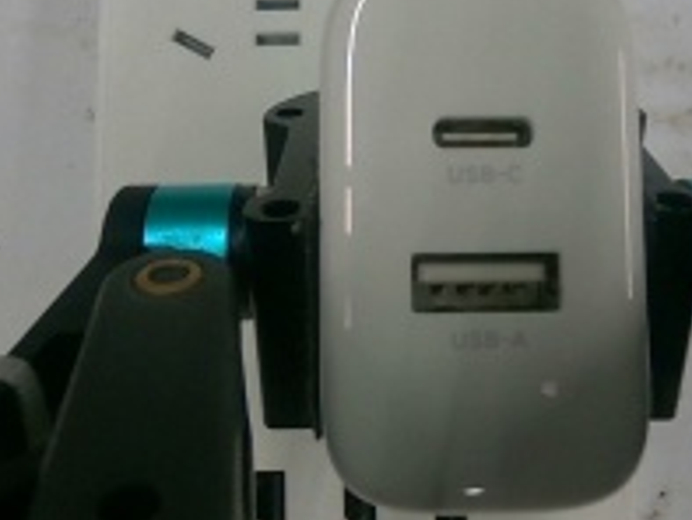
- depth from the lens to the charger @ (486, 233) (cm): 8.0
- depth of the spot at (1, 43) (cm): 16.0
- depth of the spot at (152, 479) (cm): 5.5
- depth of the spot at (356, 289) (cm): 8.2
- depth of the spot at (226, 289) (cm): 7.6
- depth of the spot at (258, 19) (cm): 12.7
